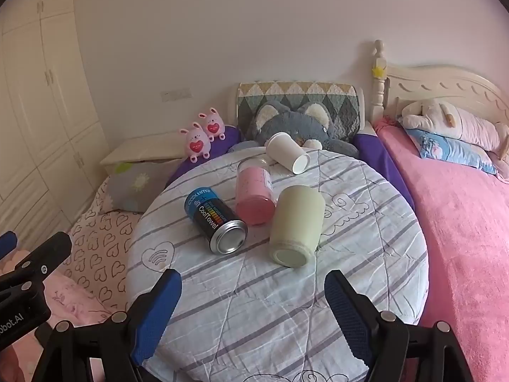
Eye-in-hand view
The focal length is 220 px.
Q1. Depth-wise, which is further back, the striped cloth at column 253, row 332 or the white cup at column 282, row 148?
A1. white cup

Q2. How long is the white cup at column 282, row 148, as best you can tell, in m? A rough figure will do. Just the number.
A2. 0.11

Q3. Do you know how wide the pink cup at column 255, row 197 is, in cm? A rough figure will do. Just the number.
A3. 6

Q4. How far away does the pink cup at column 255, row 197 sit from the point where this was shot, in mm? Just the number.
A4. 342

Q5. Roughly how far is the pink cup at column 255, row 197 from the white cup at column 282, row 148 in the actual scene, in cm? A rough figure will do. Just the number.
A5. 19

